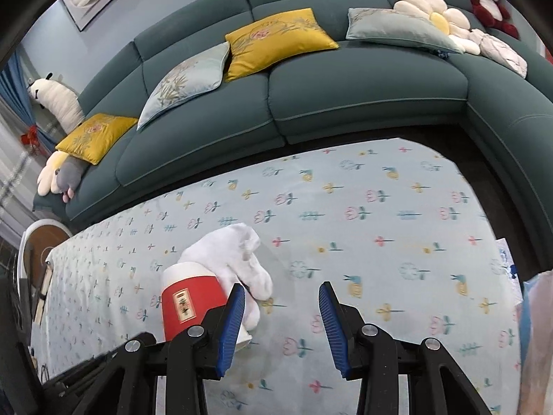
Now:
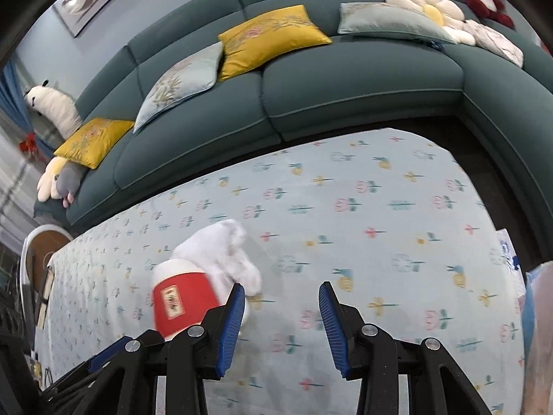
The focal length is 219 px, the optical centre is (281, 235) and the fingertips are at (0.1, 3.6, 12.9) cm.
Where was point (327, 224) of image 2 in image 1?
[337, 231]
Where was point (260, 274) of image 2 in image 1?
[271, 278]
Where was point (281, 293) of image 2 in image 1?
[293, 298]
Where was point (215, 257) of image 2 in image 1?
[226, 261]
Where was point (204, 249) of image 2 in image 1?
[215, 252]
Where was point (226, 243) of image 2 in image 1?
[238, 247]
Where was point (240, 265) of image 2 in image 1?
[251, 269]
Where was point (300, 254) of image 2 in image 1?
[311, 260]
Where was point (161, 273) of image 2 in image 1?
[172, 276]
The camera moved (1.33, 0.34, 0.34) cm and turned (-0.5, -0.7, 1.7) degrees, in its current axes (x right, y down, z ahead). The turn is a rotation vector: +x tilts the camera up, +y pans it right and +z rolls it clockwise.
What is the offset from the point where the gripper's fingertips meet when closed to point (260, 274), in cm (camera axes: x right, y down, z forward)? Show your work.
In image 1: (271, 278)
Lens distortion: small
With the camera's turn undone = (271, 278) rotated by (0.5, 0.7, -1.7) degrees = (275, 276)
Parallax in x = 275 − 260 = 15 px
Pixels from centre = 275 − 281 = -6 px
Depth = (focal length × move right − pixels from centre × move ahead) ÷ parallax = (219 × 1.33 − (-6) × 0.34) ÷ 15 = (291.27 − (-2.04)) ÷ 15 = 293.31 ÷ 15 = 19.6 cm
Right of the camera = (x − centre x) × depth ÷ focal length = (260 − 281) × 19.6 ÷ 219 = -1.9 cm
Down from the camera = (y − centre y) × depth ÷ focal length = (274 − 235) × 19.6 ÷ 219 = 3.5 cm
From the fingertips = (right, down, depth) − fingertips = (-1.9, 3.5, 19.6) − (0.1, 3.6, 12.9) = (-2.0, -0.1, 6.7) cm
Between the fingers? no
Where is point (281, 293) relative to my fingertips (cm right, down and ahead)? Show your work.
In image 1: (293, 298)
Lens distortion: small
With the camera's turn undone = (293, 298) rotated by (0.5, 0.7, -1.7) degrees = (297, 296)
Parallax in x = 297 − 281 = 16 px
Pixels from centre = 297 − 281 = 16 px
Depth = (focal length × move right − pixels from centre × move ahead) ÷ parallax = (219 × 1.33 − 16 × 0.34) ÷ 16 = (291.27 − 5.44) ÷ 16 = 285.83 ÷ 16 = 17.9 cm
Right of the camera = (x − centre x) × depth ÷ focal length = (281 − 281) × 17.9 ÷ 219 = 0.0 cm
Down from the camera = (y − centre y) × depth ÷ focal length = (293 − 235) × 17.9 ÷ 219 = 4.7 cm
From the fingertips = (right, down, depth) − fingertips = (0.0, 4.7, 17.9) − (0.1, 3.6, 12.9) = (-0.1, 1.1, 5.0) cm
Between the fingers? no
